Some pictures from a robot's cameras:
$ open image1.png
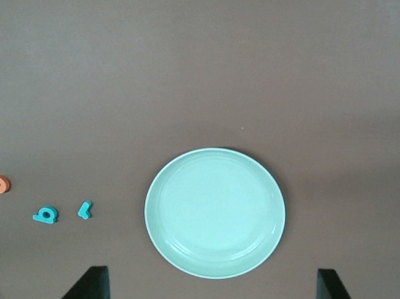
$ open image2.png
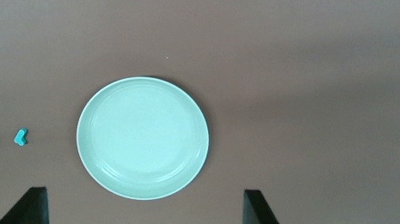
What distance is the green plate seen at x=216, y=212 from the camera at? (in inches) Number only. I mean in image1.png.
21
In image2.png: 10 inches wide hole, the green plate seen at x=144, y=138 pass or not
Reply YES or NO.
YES
